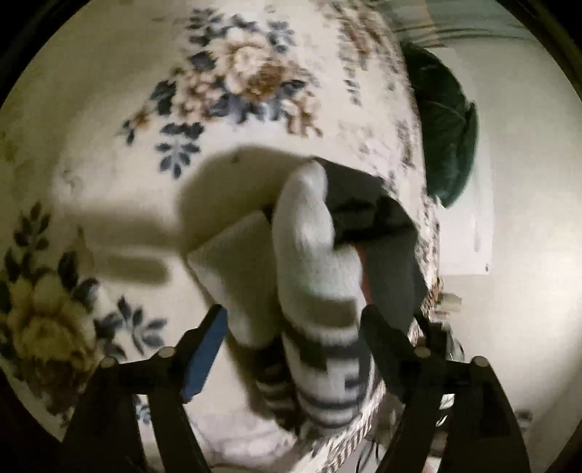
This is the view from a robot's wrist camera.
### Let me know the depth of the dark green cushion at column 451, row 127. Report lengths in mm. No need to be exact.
874 millimetres.

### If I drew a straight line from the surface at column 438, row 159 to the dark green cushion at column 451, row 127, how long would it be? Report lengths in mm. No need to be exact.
240 millimetres.

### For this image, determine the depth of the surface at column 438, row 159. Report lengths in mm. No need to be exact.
928 millimetres.

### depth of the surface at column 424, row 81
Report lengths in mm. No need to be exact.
848 millimetres.

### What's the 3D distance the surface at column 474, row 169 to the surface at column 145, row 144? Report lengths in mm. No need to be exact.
1990 millimetres.

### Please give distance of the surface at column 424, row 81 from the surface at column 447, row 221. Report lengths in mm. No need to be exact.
1144 millimetres.

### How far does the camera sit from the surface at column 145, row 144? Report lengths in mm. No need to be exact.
110 millimetres.

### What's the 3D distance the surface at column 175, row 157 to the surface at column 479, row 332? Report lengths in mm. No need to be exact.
2699 millimetres.

